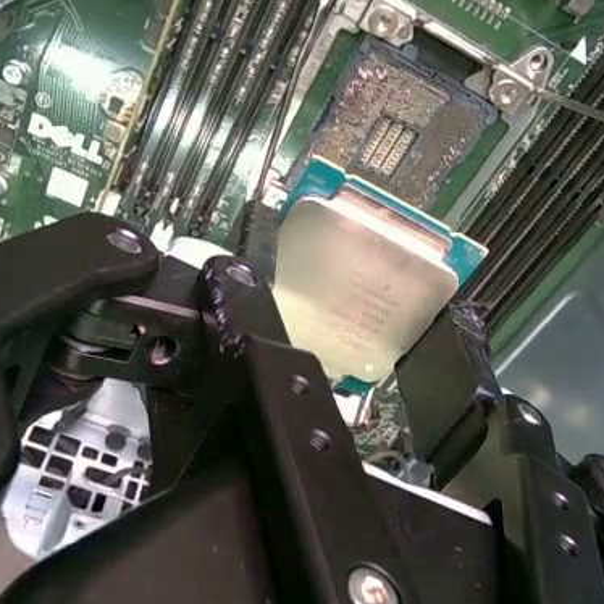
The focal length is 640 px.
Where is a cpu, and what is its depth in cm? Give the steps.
Pixel: (362, 296)
Opposite edges: (276, 237), (428, 327)
Size in the image = sqrt((428 - 276)^2 + (327 - 237)^2) = 177 px
Actual size: about 4.2 cm
Depth = focal length * actual size / size in the image = 640 * 4.2 / 177 = 15.2 cm
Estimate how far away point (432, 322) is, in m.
0.152
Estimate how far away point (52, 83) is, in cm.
21.0
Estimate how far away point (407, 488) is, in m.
0.092
